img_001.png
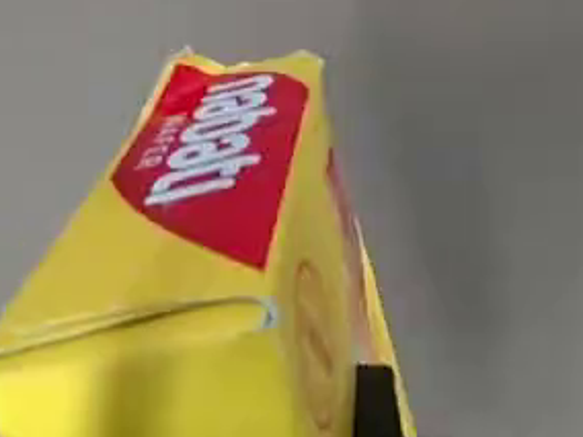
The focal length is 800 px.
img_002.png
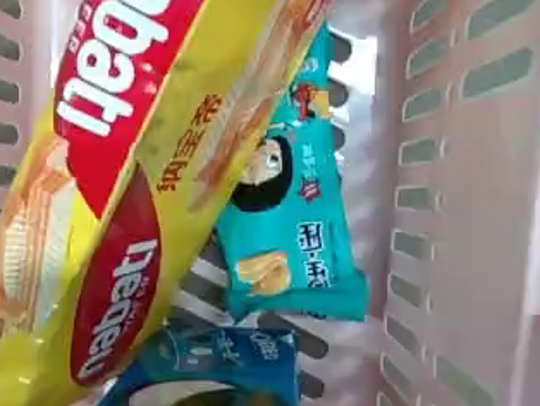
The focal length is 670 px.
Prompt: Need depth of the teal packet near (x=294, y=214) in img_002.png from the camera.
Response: Approximately 25.4 cm.

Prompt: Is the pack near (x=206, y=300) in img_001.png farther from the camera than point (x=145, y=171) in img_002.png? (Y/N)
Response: N.

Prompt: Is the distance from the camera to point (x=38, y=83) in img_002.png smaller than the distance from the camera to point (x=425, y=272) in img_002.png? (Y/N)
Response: N.

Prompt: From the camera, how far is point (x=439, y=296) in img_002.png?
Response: Approximately 21.4 cm.

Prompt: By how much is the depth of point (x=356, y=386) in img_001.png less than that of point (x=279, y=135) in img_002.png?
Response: 11.9 cm.

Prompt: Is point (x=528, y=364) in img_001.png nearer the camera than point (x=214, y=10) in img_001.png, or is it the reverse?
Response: Point (x=214, y=10) in img_001.png.

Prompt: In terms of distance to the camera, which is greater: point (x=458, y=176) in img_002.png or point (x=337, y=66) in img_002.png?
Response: Point (x=337, y=66) in img_002.png.

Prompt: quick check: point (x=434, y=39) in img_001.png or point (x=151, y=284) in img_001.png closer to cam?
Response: Point (x=151, y=284) in img_001.png.

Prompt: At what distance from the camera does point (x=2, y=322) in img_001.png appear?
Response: Approximately 9.3 cm.

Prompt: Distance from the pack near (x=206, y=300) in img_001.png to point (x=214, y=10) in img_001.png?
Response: Approximately 36.0 cm.

